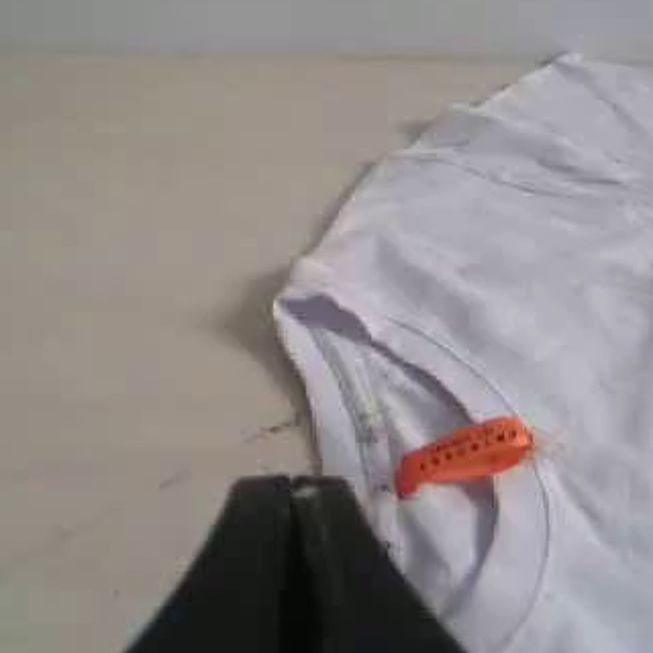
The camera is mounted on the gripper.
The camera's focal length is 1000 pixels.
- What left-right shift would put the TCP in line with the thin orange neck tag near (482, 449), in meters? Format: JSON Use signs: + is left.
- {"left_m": -0.068}
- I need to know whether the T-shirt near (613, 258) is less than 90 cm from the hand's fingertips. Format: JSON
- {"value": true}
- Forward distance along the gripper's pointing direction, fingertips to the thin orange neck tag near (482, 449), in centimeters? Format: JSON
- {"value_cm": 21.1}
